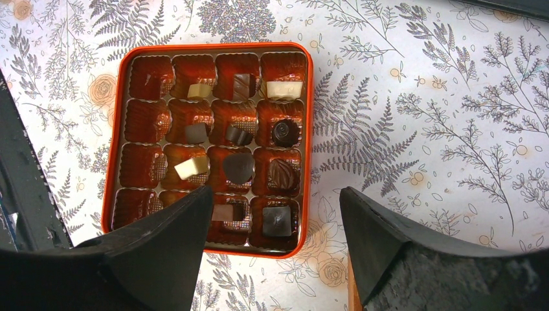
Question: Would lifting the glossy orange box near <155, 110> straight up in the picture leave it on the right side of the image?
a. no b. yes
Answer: a

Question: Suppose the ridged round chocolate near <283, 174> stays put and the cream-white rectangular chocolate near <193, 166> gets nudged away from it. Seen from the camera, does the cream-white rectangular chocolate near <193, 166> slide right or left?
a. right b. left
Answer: b

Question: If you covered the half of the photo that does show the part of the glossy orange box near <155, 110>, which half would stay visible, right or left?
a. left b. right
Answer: b

